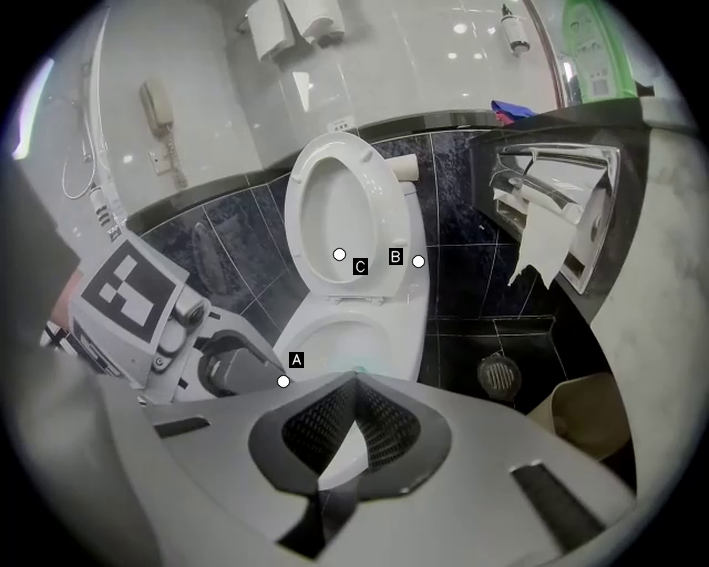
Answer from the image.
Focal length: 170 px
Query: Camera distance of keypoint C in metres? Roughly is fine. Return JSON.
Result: {"estimate_m": 0.48}
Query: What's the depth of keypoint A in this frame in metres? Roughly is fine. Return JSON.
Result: {"estimate_m": 0.16}
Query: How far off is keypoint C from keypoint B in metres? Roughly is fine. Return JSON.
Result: {"estimate_m": 0.24}
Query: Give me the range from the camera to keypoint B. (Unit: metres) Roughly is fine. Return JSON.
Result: {"estimate_m": 0.50}
